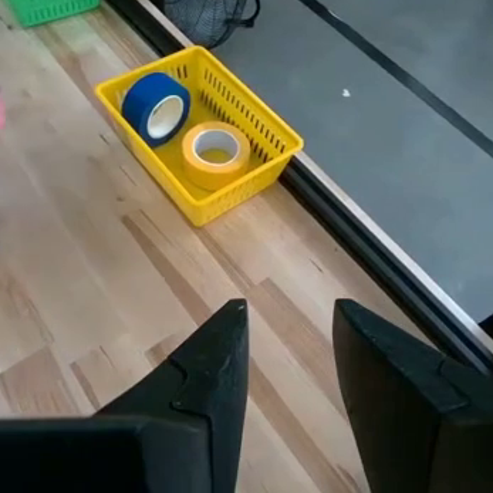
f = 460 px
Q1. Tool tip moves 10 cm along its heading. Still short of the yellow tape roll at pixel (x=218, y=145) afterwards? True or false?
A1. True

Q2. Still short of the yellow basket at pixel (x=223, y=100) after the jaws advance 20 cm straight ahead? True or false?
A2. True

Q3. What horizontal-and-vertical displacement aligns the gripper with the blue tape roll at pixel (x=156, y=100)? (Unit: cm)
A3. 9.2 to the left, then 2.9 up

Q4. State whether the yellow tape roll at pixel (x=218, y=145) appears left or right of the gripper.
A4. left

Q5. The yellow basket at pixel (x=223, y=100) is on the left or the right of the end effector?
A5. left

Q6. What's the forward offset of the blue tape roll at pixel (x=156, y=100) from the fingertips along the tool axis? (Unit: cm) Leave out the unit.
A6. 30.5

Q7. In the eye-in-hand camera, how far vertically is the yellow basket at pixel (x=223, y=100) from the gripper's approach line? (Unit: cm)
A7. 2.5 up

